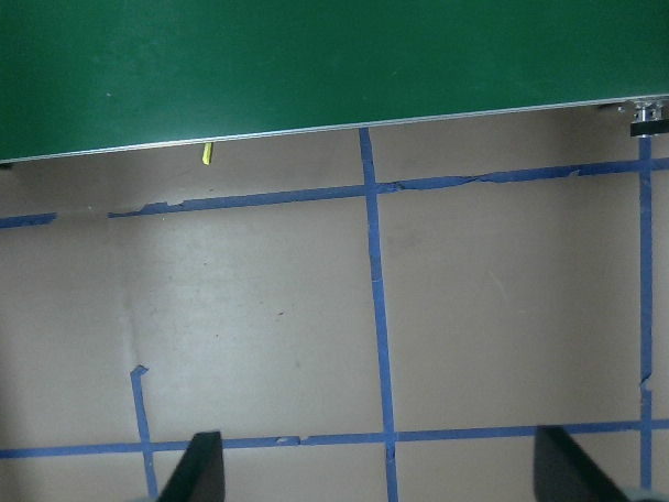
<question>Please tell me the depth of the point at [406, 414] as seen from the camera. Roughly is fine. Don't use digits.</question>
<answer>Four hundred eighty-three millimetres.</answer>
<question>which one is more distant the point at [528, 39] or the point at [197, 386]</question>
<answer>The point at [197, 386].</answer>
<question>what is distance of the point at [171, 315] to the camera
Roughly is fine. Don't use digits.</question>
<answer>Four hundred ninety millimetres.</answer>
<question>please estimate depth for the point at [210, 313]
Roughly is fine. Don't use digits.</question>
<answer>Four hundred eighty-six millimetres.</answer>
